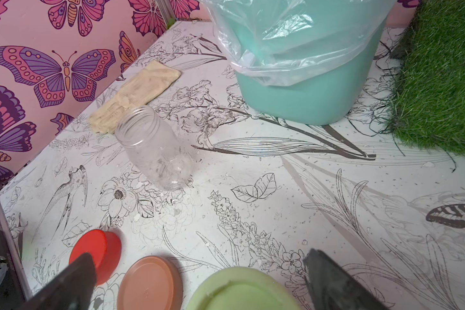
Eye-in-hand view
How far is the jar displaced sideways from the gripper fingers (centimeters)?
Answer: 6.1 cm to the left
Can you see if the lid at (150, 287) is left of the fingertips? Answer yes or no.
Answer: yes
Looking through the gripper camera, what's the vertical distance between the gripper's aim line and the teal bin at (316, 101) (centimeters)?
Answer: 0.1 cm up
Vertically, in the gripper's view, how far is the lid at (150, 287) from the jaws' center line (centimeters)?
Answer: 18.6 cm down
In this picture, the teal bin at (316, 101) is left of the gripper or right?
Answer: right
Please estimate how far the teal bin at (316, 101) lies ahead of the gripper tips along its pointing axis. Give it in centimeters.
Answer: around 22.7 cm
